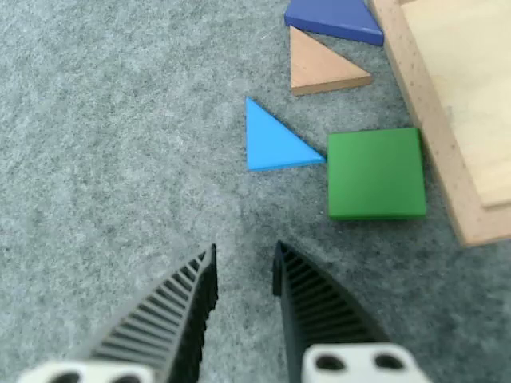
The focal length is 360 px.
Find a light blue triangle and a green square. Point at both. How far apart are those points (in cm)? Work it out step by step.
Light blue triangle: pixel (274, 148), depth ≈ 14.4 cm
Green square: pixel (375, 165), depth ≈ 12.9 cm
Offset in the image plane ≈ 3.6 cm
Depth offset = 14.4 - 12.9 = 1.5 cm
Straight-line distance = √(offset in the image plane² + depth offset²) = √(3.6² + 1.5²) = 3.9 cm
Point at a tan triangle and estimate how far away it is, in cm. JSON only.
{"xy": [318, 69], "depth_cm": 14.8}
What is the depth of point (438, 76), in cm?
13.6
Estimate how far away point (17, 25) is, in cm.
20.4
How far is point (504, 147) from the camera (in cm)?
12.4
